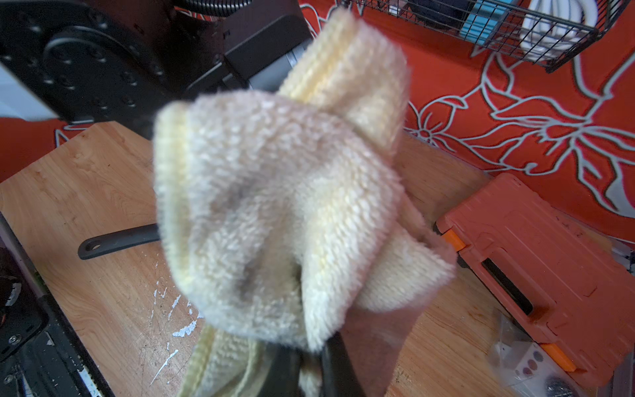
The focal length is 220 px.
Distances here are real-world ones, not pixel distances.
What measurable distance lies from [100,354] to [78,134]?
511mm

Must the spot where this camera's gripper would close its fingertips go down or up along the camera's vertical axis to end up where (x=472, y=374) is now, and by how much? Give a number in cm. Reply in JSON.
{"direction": "down", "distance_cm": 20.6}

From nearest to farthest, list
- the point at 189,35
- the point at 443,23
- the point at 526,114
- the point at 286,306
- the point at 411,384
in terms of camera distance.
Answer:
the point at 286,306 < the point at 189,35 < the point at 443,23 < the point at 411,384 < the point at 526,114

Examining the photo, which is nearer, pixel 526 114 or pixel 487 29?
pixel 487 29

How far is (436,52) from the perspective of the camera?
0.435 metres

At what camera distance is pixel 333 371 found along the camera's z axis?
2.20 inches

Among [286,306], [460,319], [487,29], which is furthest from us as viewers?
[460,319]

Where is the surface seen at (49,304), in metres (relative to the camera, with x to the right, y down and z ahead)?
(-0.453, 0.181, 0.385)

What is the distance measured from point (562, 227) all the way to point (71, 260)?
88.9 centimetres

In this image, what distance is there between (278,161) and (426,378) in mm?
429

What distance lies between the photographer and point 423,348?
0.353 metres

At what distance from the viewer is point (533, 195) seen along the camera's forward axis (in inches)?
16.23

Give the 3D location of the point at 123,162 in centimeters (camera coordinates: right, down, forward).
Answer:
(-44.4, -6.7, 52.8)

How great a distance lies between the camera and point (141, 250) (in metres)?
0.430

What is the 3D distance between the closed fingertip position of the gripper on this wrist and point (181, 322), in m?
0.383

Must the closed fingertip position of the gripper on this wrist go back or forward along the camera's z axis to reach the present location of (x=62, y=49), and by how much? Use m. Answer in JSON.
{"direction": "forward", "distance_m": 0.018}

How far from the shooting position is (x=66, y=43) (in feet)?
0.366

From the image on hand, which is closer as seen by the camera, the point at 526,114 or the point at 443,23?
the point at 443,23

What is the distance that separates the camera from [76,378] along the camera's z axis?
33.9 centimetres

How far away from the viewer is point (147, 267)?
0.415 metres

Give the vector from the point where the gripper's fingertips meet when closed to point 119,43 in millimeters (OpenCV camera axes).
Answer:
(-105, -126, 26)

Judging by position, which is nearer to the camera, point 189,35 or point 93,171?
point 189,35

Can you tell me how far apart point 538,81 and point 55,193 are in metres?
0.966

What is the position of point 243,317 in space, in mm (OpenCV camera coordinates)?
(-20, 33, 64)

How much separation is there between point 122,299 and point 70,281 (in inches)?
4.34

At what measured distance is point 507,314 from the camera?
37.2 cm

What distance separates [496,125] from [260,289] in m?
0.571
